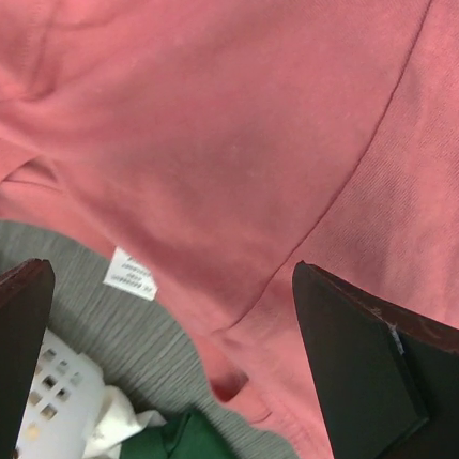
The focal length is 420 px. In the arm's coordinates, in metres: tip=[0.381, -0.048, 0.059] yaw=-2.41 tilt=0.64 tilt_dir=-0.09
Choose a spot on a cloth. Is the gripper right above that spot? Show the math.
Cloth: at (229, 122)
Where the gripper would land: (211, 232)
Gap right in the image ≈ 0.005 m
Gap up in the image ≈ 0.047 m
Image right, in the arm's axes = (cos(yaw), sin(yaw)) = (cos(-2.41), sin(-2.41)) = (-0.744, -0.668)
Image up, in the arm's axes = (-sin(yaw), cos(yaw)) = (0.668, -0.744)
Move = gap right × image right + gap up × image up = 0.005 × (-0.744, -0.668) + 0.047 × (0.668, -0.744) = (0.028, -0.038) m
Target = tip + move = (0.381, -0.048) + (0.028, -0.038) = (0.409, -0.086) m
Length of the move = √(0.028² + (-0.038)²) = 0.047 m
Lined up (within 0.02 m)? 0.047 ≥ 0.02, so no
